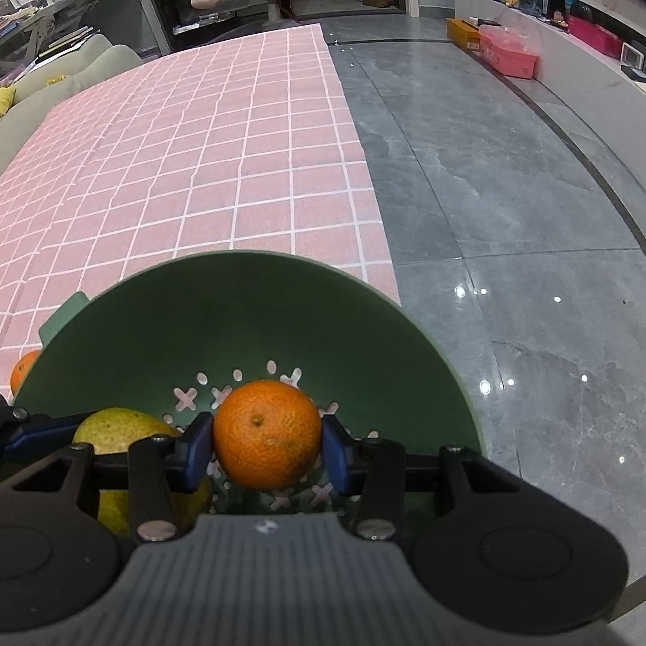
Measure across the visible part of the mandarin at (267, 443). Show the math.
Real size ~ 4.2 cm
Endpoints: (267, 379), (267, 492)
Apparent size = 492 - 379 = 113 px
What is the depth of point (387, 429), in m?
0.160
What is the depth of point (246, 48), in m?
0.550
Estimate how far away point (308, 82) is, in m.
0.409
